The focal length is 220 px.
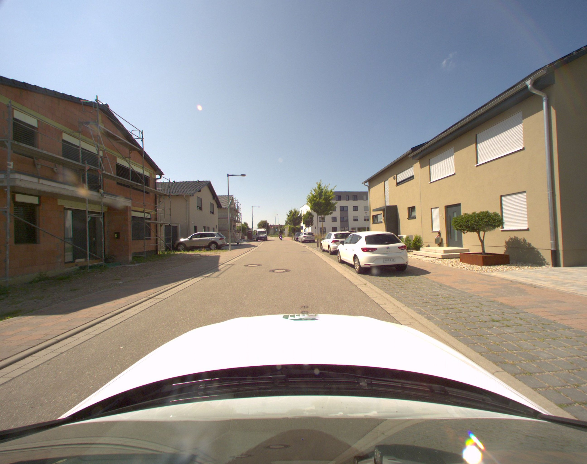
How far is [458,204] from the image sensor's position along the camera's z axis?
36.2 feet

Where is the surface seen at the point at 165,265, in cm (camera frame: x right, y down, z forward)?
(-647, 167, 1077)

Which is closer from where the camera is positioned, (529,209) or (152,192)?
(529,209)

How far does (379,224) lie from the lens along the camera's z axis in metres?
20.2

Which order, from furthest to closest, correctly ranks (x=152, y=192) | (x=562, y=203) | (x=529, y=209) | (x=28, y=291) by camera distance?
(x=152, y=192)
(x=529, y=209)
(x=562, y=203)
(x=28, y=291)

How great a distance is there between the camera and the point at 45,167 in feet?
27.3

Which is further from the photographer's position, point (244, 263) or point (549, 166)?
point (244, 263)

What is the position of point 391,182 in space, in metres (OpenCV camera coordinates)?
(7.55, -3.79, 17.59)

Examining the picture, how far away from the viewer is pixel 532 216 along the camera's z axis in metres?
7.65

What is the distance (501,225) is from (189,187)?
2424cm

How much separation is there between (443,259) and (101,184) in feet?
49.8

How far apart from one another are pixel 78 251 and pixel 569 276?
17.1 m

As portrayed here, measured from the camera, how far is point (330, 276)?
24.4 feet

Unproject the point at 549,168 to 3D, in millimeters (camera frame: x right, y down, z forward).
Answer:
(8093, -1965, 7064)

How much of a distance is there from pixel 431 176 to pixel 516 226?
5.57 meters

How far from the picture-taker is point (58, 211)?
879cm

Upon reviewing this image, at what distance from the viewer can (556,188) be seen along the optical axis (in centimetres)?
696

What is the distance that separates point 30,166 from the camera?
25.6 feet

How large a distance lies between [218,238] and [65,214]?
1066 cm

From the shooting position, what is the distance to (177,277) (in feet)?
24.3

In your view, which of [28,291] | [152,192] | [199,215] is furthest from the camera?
[199,215]

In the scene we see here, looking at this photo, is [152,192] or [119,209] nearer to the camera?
[119,209]

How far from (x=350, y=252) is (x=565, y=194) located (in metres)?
6.90
